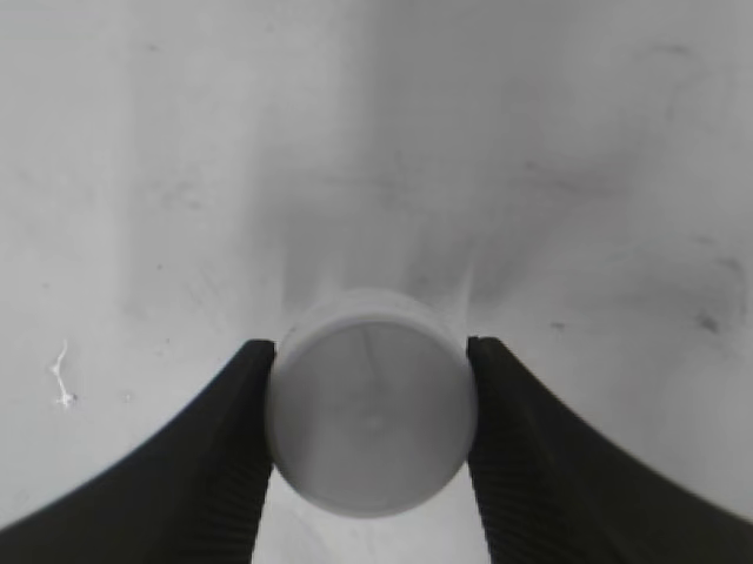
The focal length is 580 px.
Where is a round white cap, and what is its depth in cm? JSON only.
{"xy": [370, 403], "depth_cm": 10.2}
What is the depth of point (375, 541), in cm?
14.8
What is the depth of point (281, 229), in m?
0.131
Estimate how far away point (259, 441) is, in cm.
10.1
